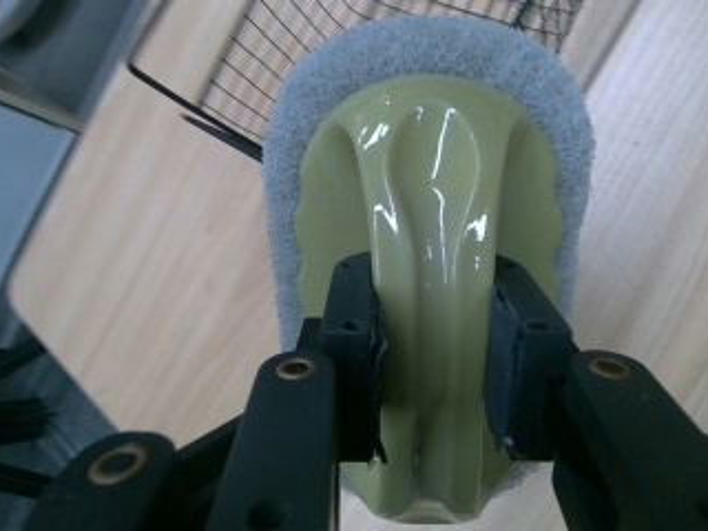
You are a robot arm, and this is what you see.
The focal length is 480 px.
Q1. Depth of the basket at (x=273, y=56) from the viewer?
A1. About 345 millimeters

Q2. What is the distance between the camera and the point at (x=34, y=32)?
A2. About 1554 millimeters

Q3. What's the distance to the scrubber at (x=428, y=167) from the camera position?
A3. About 84 millimeters

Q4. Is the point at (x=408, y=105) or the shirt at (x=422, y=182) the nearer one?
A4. Not visible

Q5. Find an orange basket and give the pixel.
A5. Not in view

